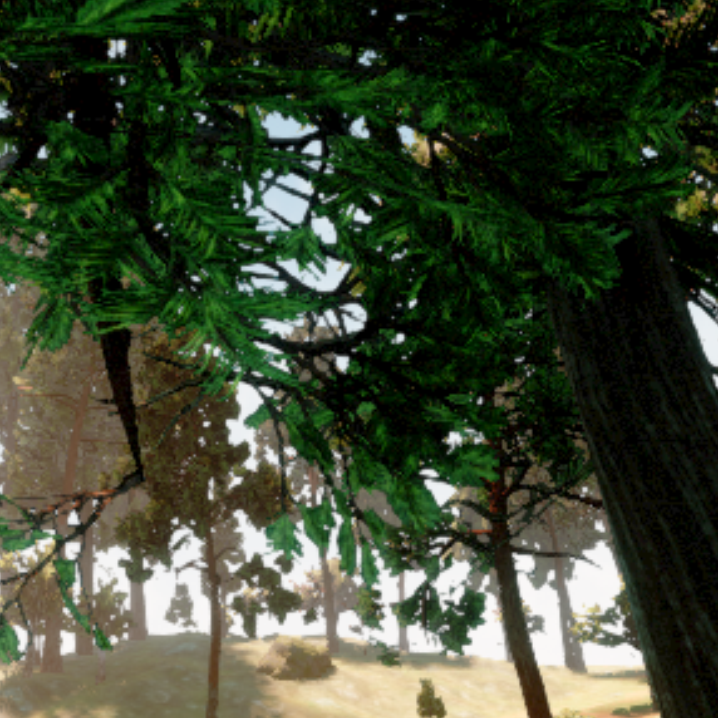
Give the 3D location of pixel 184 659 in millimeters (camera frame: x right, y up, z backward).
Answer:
(-13897, -23808, -60921)

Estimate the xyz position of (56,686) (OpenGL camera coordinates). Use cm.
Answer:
(-2149, -2328, -5377)

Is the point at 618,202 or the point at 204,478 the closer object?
the point at 618,202

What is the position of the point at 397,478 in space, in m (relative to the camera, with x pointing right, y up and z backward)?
(0.15, -0.50, -3.32)

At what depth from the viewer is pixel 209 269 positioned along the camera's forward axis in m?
1.18

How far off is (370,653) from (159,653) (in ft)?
69.3

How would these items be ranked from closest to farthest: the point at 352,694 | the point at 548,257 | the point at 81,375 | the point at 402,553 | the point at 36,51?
the point at 36,51, the point at 548,257, the point at 402,553, the point at 352,694, the point at 81,375

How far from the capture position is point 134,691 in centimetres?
5222

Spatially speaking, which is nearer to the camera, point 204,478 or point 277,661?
point 204,478

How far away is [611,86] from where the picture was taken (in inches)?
109

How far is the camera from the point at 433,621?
17716 millimetres

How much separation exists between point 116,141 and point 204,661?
2496 inches

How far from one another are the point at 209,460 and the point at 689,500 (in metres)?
29.6

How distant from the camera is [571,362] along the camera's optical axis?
7.96 metres

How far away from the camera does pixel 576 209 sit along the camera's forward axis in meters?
2.87

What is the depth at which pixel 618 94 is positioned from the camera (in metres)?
2.79

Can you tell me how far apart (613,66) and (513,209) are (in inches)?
19.8

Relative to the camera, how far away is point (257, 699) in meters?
51.9

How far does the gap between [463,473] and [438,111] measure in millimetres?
1746

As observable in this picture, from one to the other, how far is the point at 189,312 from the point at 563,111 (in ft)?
6.81

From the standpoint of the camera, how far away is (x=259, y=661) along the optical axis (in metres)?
59.2

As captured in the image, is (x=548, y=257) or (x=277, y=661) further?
(x=277, y=661)

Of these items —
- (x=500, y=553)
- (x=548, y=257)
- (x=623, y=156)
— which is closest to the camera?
(x=548, y=257)
